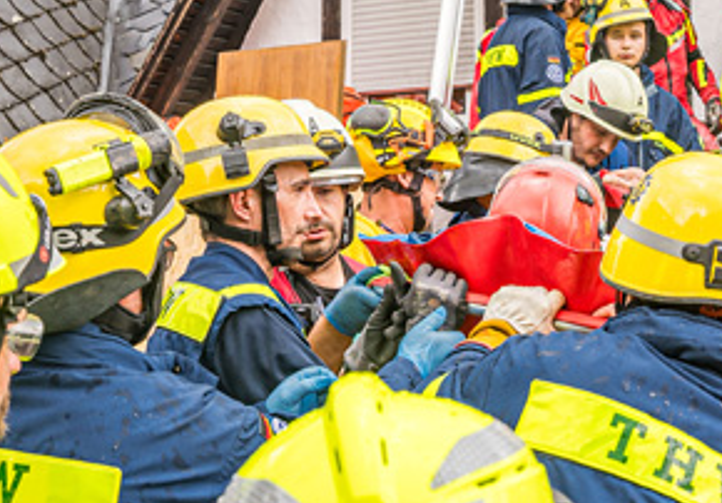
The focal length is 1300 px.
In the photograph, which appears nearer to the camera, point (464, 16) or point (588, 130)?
point (588, 130)

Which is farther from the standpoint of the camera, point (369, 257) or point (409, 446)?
point (369, 257)

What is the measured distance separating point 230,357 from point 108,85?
8036mm

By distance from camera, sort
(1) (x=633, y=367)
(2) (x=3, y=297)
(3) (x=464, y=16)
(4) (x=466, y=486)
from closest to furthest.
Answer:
(4) (x=466, y=486) → (2) (x=3, y=297) → (1) (x=633, y=367) → (3) (x=464, y=16)

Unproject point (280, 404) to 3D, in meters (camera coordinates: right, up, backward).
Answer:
(-0.21, -0.39, -3.29)

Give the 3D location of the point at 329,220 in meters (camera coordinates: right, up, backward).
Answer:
(-0.12, 0.12, -5.04)

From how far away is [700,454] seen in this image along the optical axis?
281 centimetres

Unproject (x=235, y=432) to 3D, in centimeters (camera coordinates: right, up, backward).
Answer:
(-27, -39, -279)

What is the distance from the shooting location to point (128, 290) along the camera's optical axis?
3.09m

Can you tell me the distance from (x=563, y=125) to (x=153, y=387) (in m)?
5.27

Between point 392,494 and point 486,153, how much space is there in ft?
13.9

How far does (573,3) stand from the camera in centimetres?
1023

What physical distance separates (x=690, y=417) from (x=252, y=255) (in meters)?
2.18

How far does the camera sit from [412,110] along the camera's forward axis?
7.98 metres

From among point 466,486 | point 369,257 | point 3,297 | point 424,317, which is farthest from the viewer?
point 369,257

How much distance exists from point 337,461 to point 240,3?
10.5 meters

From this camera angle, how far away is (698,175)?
3.18m

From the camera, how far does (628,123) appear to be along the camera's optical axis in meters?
6.71

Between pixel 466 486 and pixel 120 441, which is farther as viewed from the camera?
pixel 120 441

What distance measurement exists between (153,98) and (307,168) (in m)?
7.06

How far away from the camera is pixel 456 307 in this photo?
3798 millimetres

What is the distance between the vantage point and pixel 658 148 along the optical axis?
717 cm

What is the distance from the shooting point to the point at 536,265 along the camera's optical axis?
3.78m
